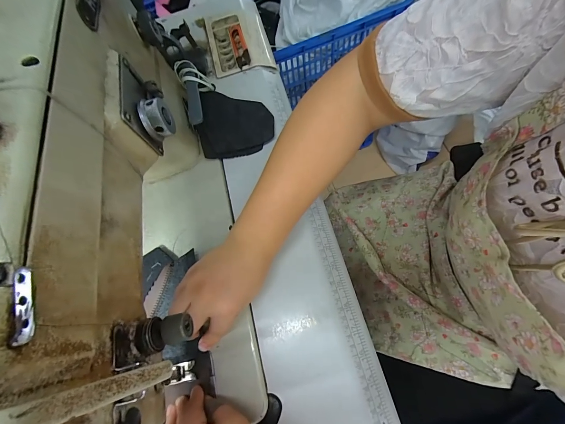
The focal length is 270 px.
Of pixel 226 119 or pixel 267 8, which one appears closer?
pixel 226 119

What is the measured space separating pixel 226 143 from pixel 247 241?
0.544 ft

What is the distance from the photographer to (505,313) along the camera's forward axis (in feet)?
0.81

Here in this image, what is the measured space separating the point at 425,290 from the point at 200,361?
0.34 metres

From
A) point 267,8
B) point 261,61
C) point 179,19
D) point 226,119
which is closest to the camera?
point 226,119

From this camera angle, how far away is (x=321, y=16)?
2.218 feet

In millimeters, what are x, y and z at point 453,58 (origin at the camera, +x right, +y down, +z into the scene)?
(128, -115, 200)

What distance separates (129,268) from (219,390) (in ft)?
0.58

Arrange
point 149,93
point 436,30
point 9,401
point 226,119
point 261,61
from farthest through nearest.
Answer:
point 261,61, point 226,119, point 149,93, point 436,30, point 9,401

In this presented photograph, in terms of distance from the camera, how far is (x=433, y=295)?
0.41 metres

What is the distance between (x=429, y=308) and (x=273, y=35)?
0.78 m

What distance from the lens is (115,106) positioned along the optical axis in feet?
0.72

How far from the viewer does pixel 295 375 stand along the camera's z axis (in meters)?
0.28

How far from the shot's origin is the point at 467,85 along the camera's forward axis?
21.0 cm

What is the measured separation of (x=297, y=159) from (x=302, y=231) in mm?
101

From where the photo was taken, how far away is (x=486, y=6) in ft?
0.58

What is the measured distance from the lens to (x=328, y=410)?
27.2cm

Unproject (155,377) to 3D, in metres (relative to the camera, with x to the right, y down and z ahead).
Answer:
(-0.072, 0.094, 0.152)

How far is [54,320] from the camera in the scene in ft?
0.42

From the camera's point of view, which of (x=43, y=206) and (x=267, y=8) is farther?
(x=267, y=8)

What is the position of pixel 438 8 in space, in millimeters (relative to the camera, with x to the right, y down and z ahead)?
(115, -151, 198)

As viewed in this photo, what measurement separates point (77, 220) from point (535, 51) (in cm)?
30.8

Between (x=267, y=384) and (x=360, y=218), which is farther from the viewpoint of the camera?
(x=360, y=218)
